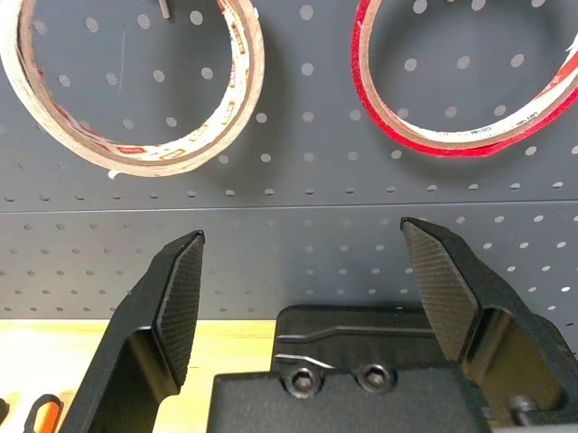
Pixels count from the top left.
Next: pixel x=453, y=74 or pixel x=230, y=211, which is closer to the camera? Answer: pixel x=453, y=74
Out of pixel x=270, y=173 and pixel x=526, y=277, which is closer in? Answer: pixel x=270, y=173
How far are pixel x=505, y=237 and pixel x=526, y=277 from each other? A rough figure will do. Don't use digits. Answer: three inches
Range to pixel x=375, y=182? A rough figure will do. Don't use digits. Answer: ten inches
Tell me the distance from the viewpoint to pixel x=505, y=237. A rough figure will do. Don't use digits. Answer: twelve inches
How far is pixel x=98, y=70 from where the picture was taken? A rough figure will do. Don't use digits. Answer: eight inches
Give the 3D distance separating pixel x=375, y=182 and pixel x=230, y=211. A rough figure will do. Don't use digits. Answer: four inches
If you measured straight from pixel x=453, y=74 to pixel x=98, y=70 with a ruler, what would you get? A rough figure will do. Don't use digits. Answer: eight inches
